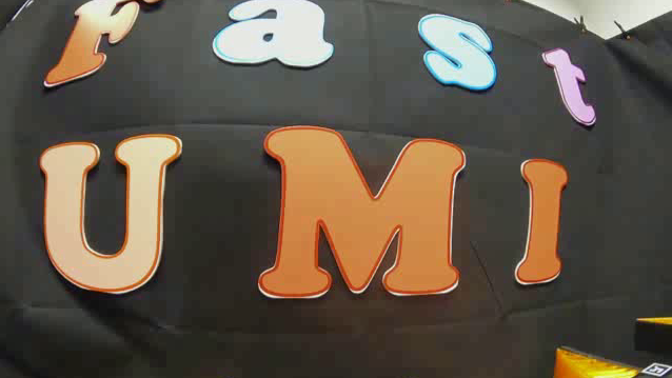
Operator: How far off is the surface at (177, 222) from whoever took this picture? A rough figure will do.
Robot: 53 cm.
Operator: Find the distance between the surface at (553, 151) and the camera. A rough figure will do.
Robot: 66 cm.
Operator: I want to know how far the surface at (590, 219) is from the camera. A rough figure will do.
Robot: 67 cm.
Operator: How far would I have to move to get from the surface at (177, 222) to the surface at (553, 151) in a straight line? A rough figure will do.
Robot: 80 cm.
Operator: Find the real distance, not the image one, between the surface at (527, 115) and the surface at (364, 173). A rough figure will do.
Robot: 42 cm.
